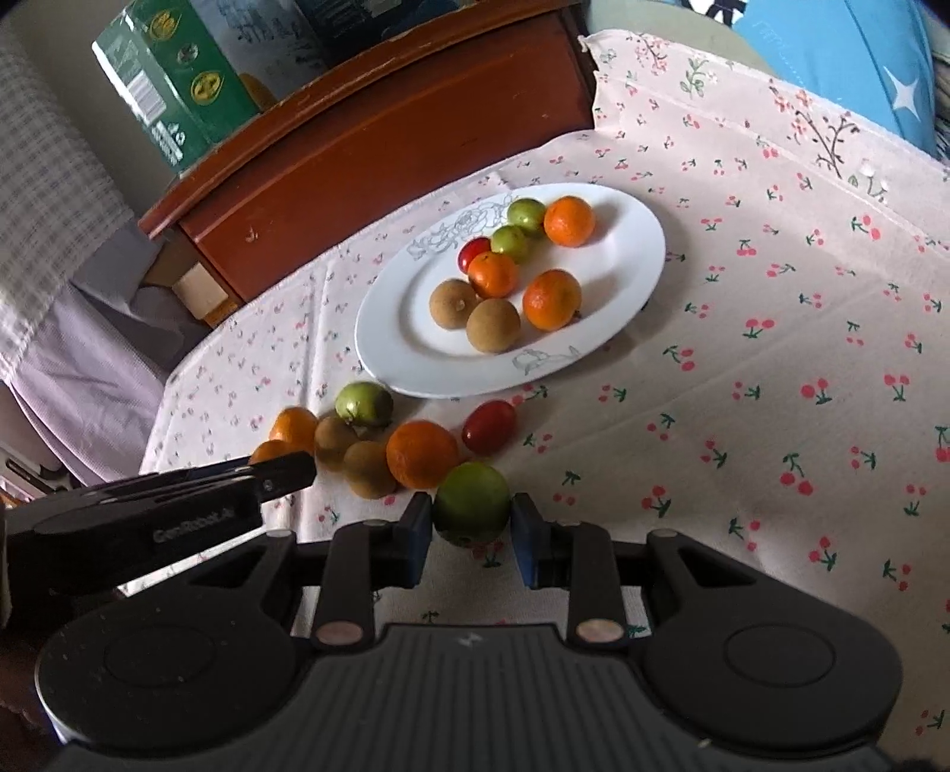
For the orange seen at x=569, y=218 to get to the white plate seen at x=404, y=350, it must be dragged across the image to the left.
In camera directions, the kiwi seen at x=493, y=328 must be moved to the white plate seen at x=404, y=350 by 0.051 m to the left, 0.006 m down and 0.042 m forward.
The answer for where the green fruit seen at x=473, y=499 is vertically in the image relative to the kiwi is down.
